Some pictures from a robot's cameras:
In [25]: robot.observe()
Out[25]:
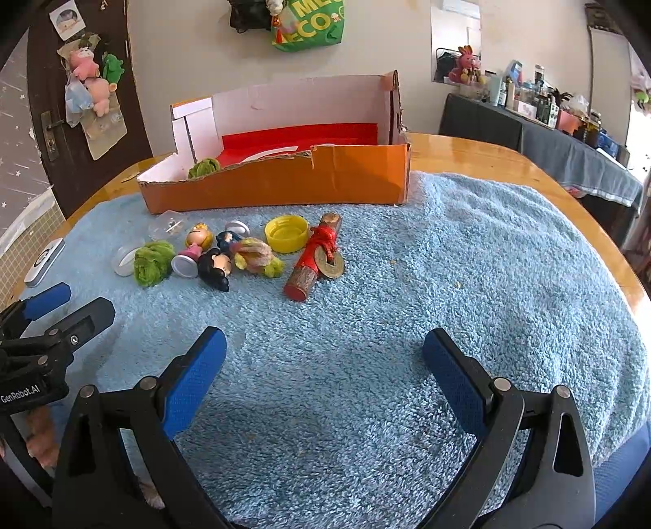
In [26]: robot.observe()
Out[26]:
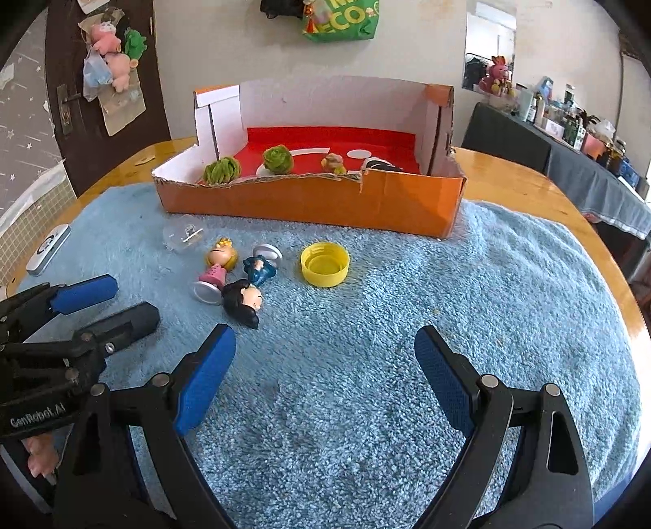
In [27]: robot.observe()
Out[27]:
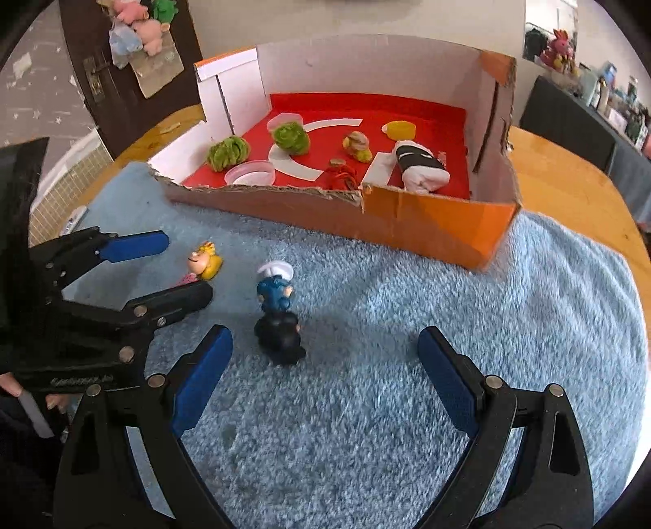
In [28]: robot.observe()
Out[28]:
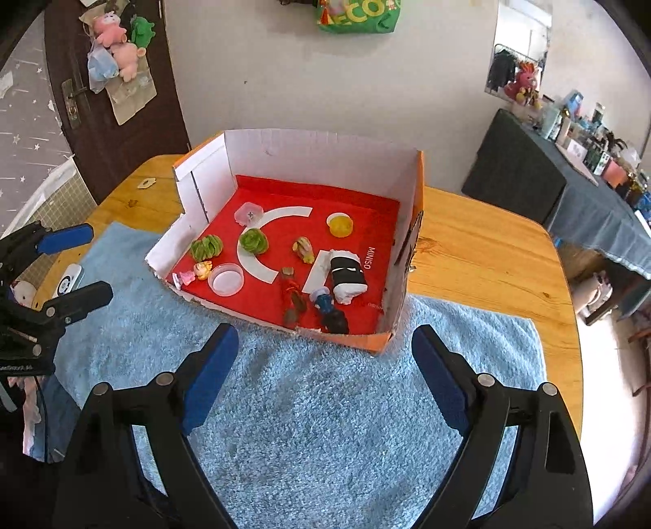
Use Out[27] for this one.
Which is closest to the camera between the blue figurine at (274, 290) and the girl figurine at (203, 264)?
The blue figurine.
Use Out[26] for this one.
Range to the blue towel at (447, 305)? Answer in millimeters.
~133 millimetres.
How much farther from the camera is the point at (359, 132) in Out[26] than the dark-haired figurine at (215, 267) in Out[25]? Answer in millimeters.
166 millimetres.
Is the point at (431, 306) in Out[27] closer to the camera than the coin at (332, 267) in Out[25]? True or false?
True.
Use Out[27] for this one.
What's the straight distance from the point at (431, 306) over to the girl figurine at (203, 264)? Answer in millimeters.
~127 millimetres.
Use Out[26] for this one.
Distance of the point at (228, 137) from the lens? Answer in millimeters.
~292 millimetres.
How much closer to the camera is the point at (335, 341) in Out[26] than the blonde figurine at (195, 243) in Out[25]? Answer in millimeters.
42 millimetres.
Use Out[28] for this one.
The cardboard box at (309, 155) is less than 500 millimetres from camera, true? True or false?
True.
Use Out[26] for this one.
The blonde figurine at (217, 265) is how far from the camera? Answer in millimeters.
~149 millimetres.
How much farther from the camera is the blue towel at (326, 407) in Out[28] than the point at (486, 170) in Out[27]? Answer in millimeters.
73 millimetres.
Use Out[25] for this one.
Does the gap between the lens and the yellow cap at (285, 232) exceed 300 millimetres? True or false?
False.
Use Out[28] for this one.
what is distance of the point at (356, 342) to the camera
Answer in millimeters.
~204 millimetres.
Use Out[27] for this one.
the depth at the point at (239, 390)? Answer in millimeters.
~104 millimetres.
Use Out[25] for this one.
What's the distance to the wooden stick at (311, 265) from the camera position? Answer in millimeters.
~136 millimetres.
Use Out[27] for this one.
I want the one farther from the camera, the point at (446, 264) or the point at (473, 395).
The point at (446, 264).
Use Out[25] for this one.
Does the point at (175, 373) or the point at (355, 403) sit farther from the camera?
The point at (355, 403).
